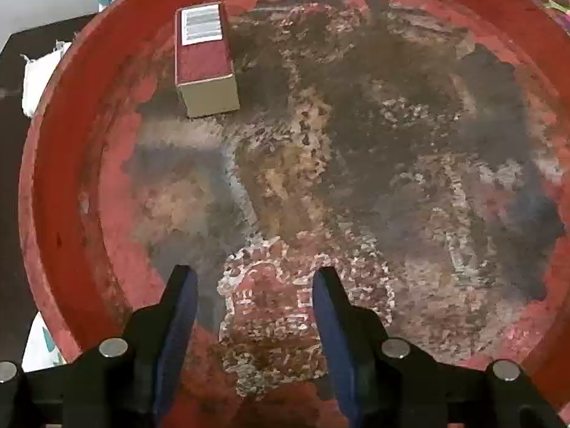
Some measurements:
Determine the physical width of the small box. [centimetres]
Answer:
The true width of the small box is 2.9 cm.
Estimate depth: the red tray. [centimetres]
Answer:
The red tray sits 18.3 cm from the camera.
